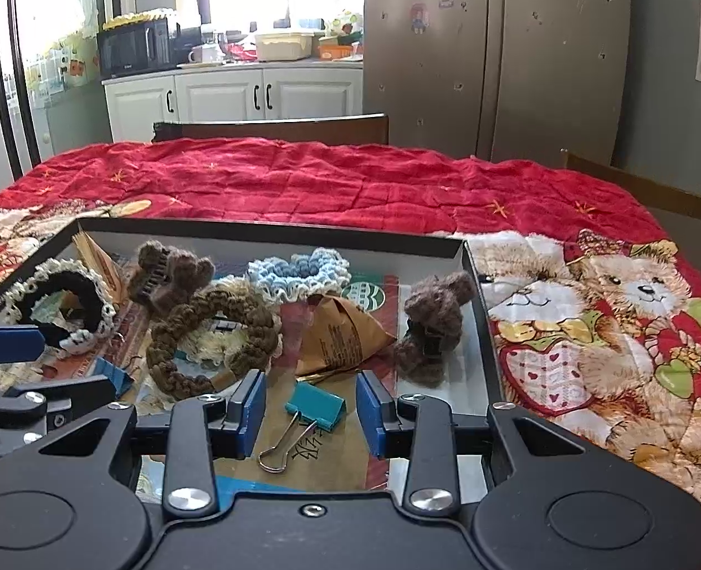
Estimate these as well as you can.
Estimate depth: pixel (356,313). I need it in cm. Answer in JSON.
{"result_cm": 21.3}
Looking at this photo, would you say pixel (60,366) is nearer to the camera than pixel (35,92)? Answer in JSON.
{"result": true}
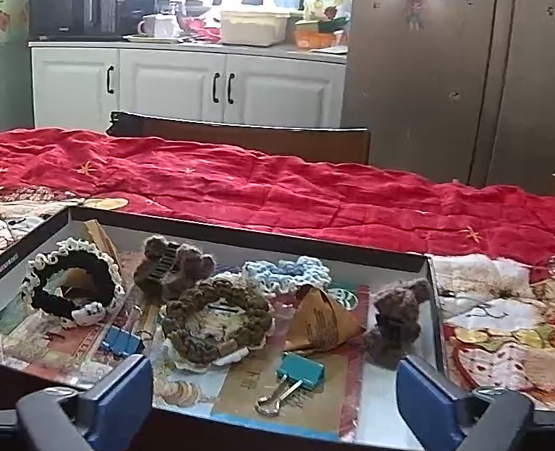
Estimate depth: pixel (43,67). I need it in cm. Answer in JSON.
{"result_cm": 209.9}
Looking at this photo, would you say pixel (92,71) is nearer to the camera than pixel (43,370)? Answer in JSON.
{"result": false}
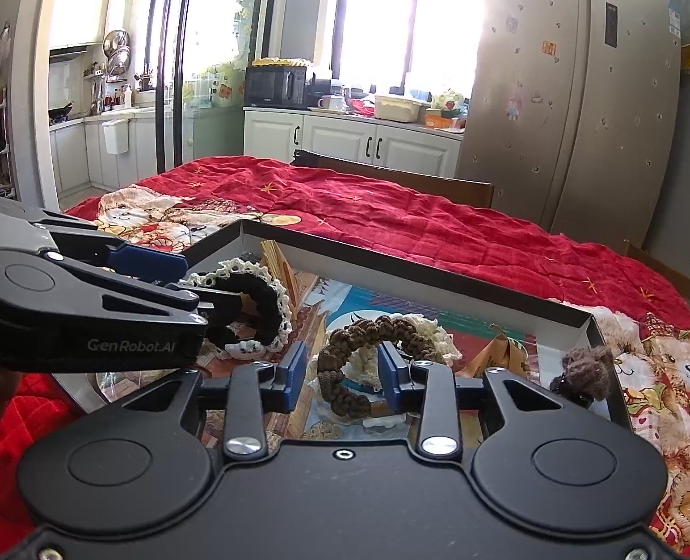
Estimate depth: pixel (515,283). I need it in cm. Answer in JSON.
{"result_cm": 31.8}
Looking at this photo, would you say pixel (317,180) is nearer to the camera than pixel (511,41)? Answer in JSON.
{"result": true}
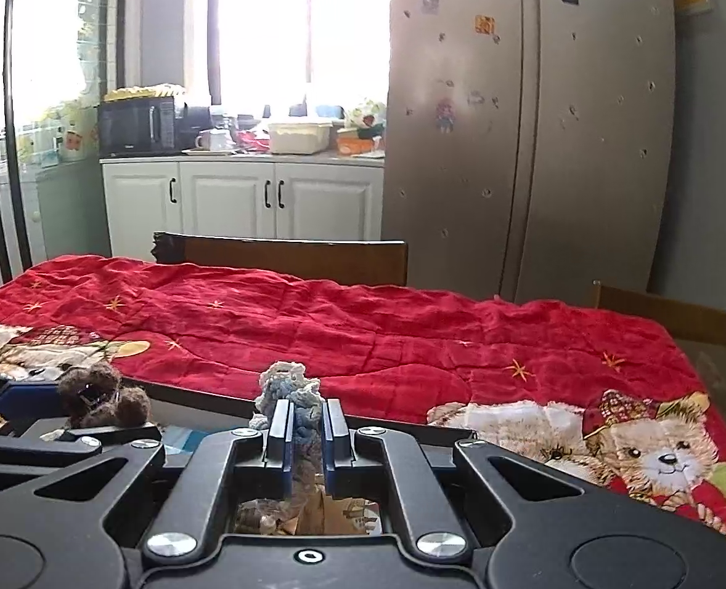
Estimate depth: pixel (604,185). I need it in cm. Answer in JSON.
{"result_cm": 124.1}
